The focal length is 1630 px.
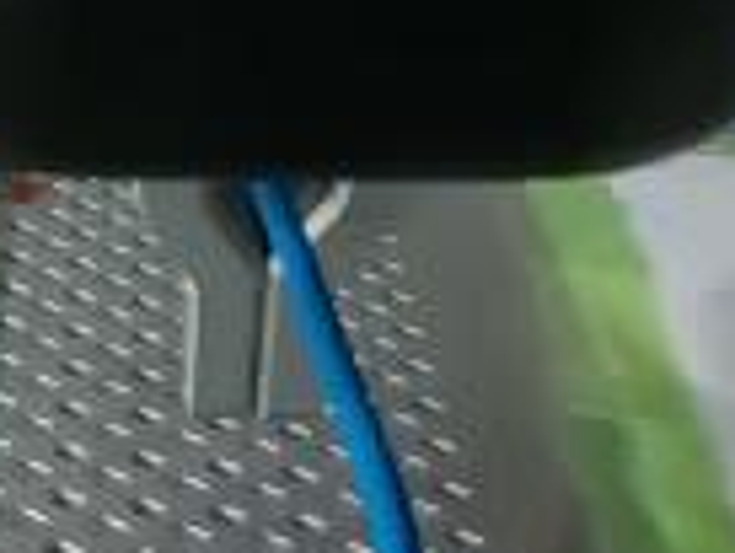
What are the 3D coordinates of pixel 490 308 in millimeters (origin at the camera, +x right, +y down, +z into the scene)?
(38, 10, 523)

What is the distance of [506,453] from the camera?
0.452 metres

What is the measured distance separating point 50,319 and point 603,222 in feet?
0.717

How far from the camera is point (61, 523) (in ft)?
1.271

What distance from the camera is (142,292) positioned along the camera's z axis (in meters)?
0.492

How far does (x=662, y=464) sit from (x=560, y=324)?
0.073 meters

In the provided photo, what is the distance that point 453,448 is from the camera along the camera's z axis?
0.449m

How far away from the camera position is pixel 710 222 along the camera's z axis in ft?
2.022

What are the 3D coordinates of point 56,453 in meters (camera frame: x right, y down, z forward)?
(-0.080, 0.046, 0.413)

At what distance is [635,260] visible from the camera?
22.58 inches

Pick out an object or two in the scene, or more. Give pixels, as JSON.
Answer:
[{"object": "blue cable", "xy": [399, 534]}]

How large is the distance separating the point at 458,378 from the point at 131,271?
106 millimetres

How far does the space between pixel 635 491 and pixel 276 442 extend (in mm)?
97

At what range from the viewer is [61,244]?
510 mm

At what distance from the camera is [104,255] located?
509 millimetres
